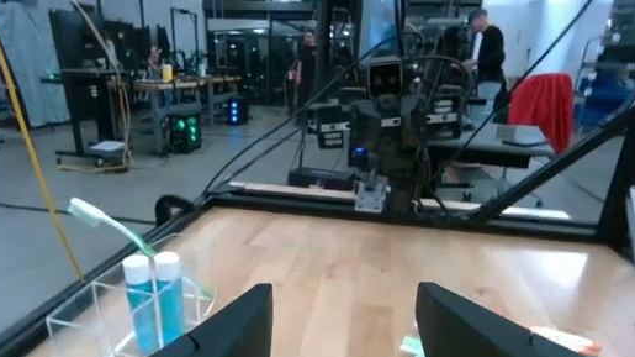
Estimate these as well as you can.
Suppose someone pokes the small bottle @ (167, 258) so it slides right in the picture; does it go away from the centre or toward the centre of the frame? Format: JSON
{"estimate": "toward the centre"}

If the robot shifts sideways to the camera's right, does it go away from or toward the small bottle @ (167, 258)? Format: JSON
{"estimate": "away from"}

